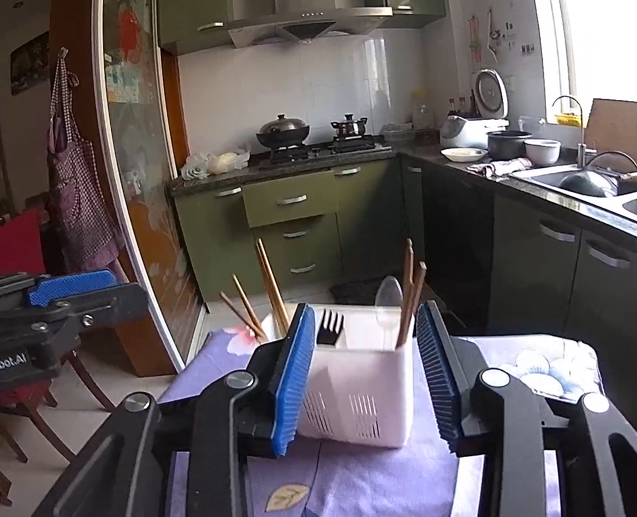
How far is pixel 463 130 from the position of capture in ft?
4.53

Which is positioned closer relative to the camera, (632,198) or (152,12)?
(632,198)

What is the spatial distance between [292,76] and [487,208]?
1.64m

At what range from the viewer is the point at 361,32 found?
1.99 meters

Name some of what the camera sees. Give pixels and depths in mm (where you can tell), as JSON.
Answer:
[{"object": "black fork", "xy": [329, 327], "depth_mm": 354}, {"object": "white slotted utensil holder", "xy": [358, 393], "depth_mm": 309}, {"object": "clear spoon", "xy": [387, 301]}, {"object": "stove", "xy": [320, 149]}, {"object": "glass sliding door", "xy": [138, 140]}, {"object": "purple floral cloth", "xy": [364, 506], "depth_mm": 282}]

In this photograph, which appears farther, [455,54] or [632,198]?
[455,54]

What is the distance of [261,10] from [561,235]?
7.207ft

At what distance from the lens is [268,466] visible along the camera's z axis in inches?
13.68

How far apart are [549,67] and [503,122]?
0.38 metres

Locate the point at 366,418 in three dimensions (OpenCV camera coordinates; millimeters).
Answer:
(45, 164, 325)

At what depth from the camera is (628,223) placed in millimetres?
535

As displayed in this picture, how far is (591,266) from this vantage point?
0.64 meters

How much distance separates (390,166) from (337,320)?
1.63 meters

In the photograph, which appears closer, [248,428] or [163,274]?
[248,428]

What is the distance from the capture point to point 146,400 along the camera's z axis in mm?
74

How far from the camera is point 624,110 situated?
2.655 feet

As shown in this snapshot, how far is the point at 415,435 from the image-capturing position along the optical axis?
353 mm

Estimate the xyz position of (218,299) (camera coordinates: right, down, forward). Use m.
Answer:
(-0.617, 0.256, 2.065)
